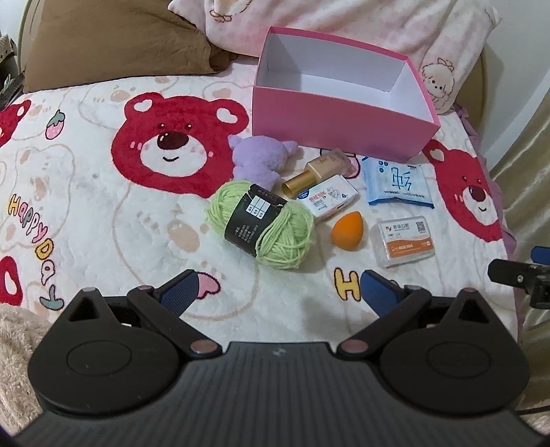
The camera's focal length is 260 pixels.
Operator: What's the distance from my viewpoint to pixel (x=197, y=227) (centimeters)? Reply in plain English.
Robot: Pixel (x=197, y=227) appears at a camera distance of 32 centimeters.
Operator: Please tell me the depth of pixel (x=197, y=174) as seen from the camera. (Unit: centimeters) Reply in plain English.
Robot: The camera is separated from pixel (x=197, y=174) by 36 centimeters.
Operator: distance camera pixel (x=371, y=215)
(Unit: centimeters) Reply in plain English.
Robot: The camera sees pixel (x=371, y=215) at a depth of 36 centimeters.
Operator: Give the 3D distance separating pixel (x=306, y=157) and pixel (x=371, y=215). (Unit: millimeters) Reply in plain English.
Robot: As the crow flies, pixel (x=306, y=157) to pixel (x=371, y=215) is 136 millimeters.
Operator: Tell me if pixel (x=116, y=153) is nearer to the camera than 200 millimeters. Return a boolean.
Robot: false
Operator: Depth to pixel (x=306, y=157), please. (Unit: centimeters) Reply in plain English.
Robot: The z-distance from the camera to pixel (x=306, y=157) is 40 centimeters.
